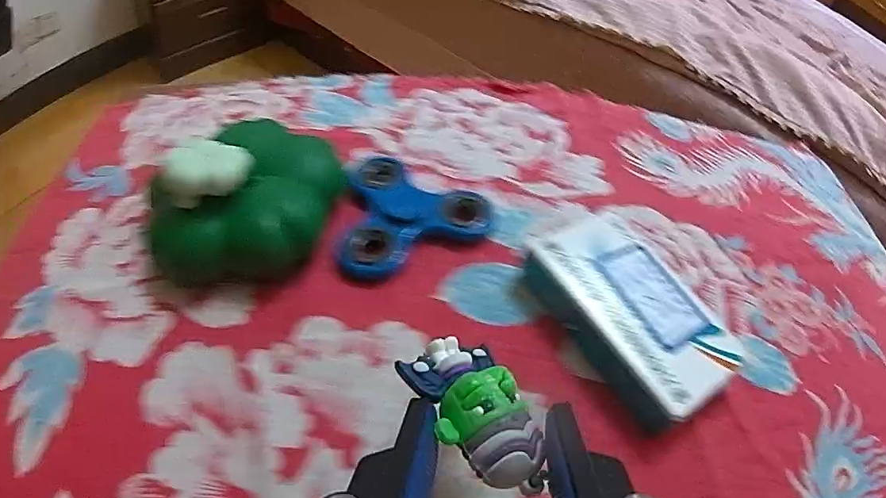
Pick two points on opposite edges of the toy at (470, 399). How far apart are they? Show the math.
Physical size ≈ 4.8 cm
Endpoints: (434, 339), (528, 495)
Apparent size = √((528 - 434)² + (495 - 339)²) = 182 px
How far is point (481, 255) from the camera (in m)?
0.208
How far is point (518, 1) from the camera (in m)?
0.758
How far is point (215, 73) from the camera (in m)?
1.251
